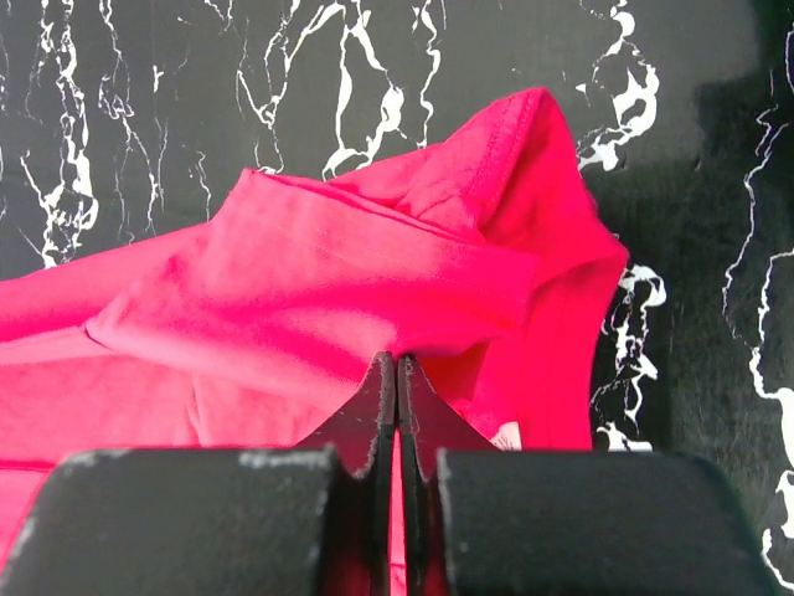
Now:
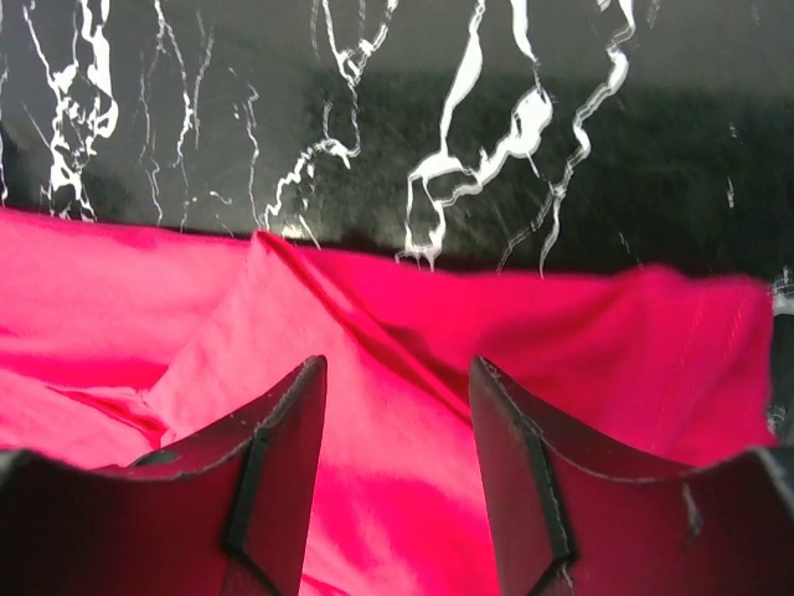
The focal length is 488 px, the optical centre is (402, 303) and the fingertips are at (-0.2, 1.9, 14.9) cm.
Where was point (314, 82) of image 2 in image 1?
[244, 133]
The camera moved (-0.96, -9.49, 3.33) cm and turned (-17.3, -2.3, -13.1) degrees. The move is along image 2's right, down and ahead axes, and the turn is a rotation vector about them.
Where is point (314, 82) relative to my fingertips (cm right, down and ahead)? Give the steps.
In image 1: (244, 133)
Lens distortion: small
Without the rotation = (244, 133) rotated by (17.3, 2.3, 13.1) degrees = (307, -91)
Disparity in y = -91 − 82 = -173 px
Pixels from centre = -91 − 303 = -394 px
Depth = (focal length × move down − pixels from centre × move ahead) / disparity = (488 × (-9.49) − (-394) × 3.33) / (-173) = (-4631.12 − (-1312.02)) / (-173) = -3319.1 / (-173) = 19.2 cm
Right of the camera = (x − centre x) × depth / focal length = (314 − 402) × 19.2 / 488 = -3.5 cm
Down from the camera = (y − centre y) × depth / focal length = (82 − 303) × 19.2 / 488 = -8.7 cm
From the fingertips = (right, down, depth) − fingertips = (-3.5, -8.7, 19.2) − (-0.2, 1.9, 14.9) = (-3.3, -10.6, 4.3) cm
If I closed now, would that point be between the fingertips? no
